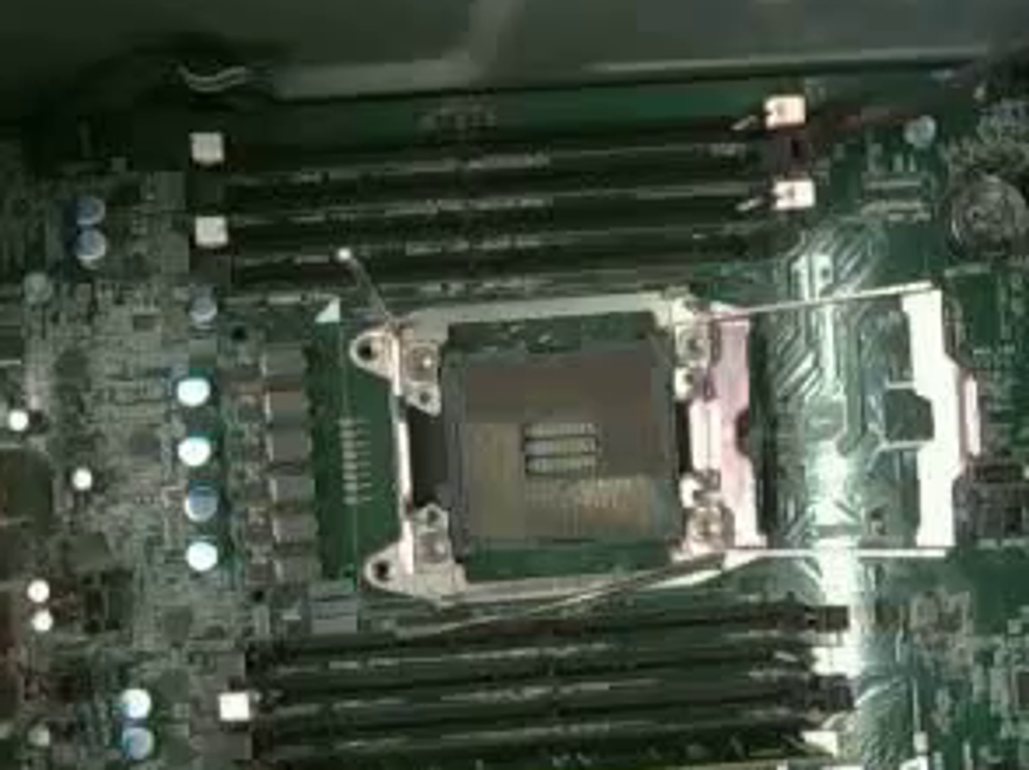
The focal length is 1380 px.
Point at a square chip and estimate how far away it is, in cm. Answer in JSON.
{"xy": [561, 435], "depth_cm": 35.2}
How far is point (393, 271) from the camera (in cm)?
35.2
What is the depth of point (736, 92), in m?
0.349
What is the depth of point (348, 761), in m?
0.350
